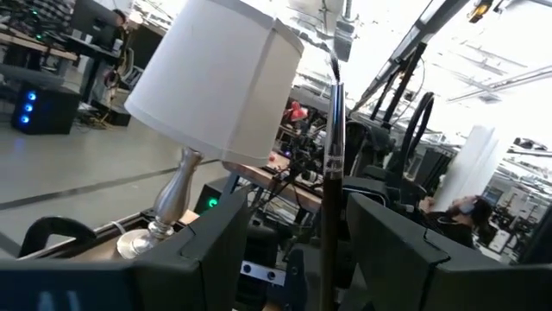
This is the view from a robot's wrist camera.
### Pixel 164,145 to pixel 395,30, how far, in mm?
3695 mm

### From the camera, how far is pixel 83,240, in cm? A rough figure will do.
50 cm

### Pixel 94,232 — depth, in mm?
523 mm

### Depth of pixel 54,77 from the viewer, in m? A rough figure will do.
3.20 m

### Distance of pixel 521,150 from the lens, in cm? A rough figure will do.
472 cm

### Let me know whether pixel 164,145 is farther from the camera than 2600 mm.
yes

